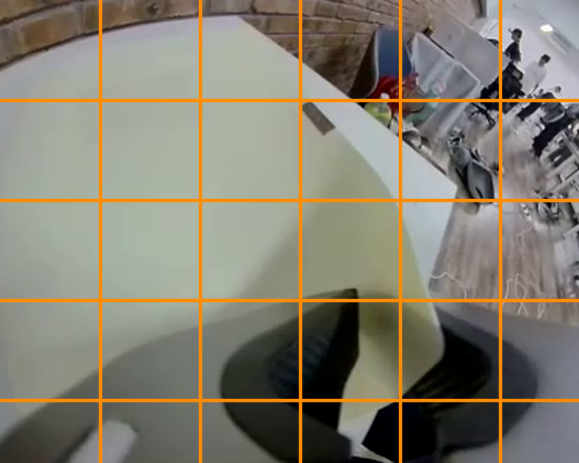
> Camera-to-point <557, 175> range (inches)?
93.3 inches or so.
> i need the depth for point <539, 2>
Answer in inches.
Roughly 45.3 inches from the viewpoint.
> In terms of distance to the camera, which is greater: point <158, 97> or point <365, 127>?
Probably point <365, 127>.
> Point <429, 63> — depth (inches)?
About 45.1 inches from the camera.
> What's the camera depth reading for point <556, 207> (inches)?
About 71.4 inches.
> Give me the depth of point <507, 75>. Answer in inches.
I'd estimate 68.8 inches.
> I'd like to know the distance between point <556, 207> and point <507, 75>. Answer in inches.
Looks like 78.5 inches.
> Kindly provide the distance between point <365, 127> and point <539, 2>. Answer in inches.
198.0 inches
